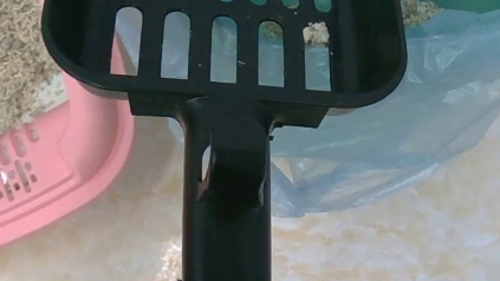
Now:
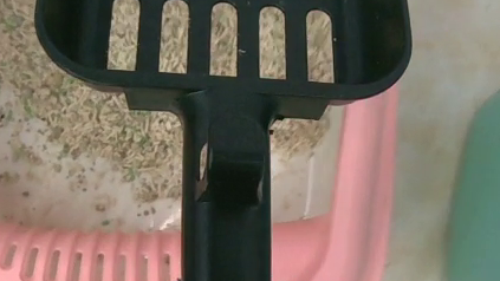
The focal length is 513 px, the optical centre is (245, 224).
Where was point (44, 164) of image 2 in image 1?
out of view
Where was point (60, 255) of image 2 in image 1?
out of view
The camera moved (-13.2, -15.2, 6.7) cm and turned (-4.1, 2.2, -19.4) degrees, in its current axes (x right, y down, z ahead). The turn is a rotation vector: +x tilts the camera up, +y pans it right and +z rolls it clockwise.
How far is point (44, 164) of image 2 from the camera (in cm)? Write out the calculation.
Match in image 1: out of view, so can't triangulate
Depth by eye ≈ 35.5 cm
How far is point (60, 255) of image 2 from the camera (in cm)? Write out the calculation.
Match in image 1: out of view, so can't triangulate
Depth by eye ≈ 27.5 cm
